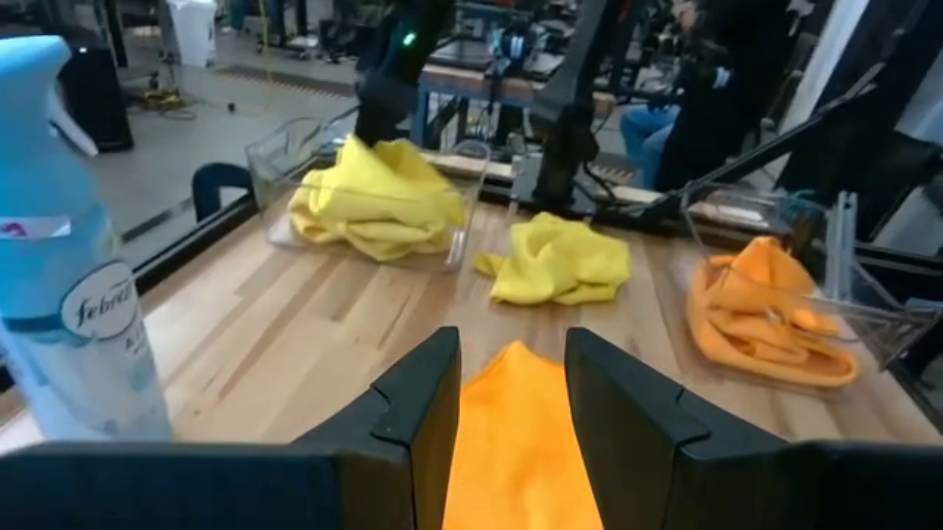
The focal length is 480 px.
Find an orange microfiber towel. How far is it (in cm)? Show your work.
Pixel: (761, 333)
Edges: (727, 257), (792, 382)
Size in pixels = sqrt((792 - 727)^2 + (382 - 257)^2) = 141 px
Real size: about 13.0 cm
Distance from the camera = focal length * real size / size in pixels = 480 * 13.0 / 141 = 44.3 cm
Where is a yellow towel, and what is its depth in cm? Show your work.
Pixel: (565, 267)
Edges: (476, 259), (629, 259)
Size in pixels = 629 - 476 = 153 px
Real size: about 17.5 cm
Distance from the camera = focal length * real size / size in pixels = 480 * 17.5 / 153 = 54.9 cm
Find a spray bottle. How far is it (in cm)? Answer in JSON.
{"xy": [74, 333], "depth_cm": 22.5}
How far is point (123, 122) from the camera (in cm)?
284.1
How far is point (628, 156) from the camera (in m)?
2.582
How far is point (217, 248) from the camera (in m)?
0.521
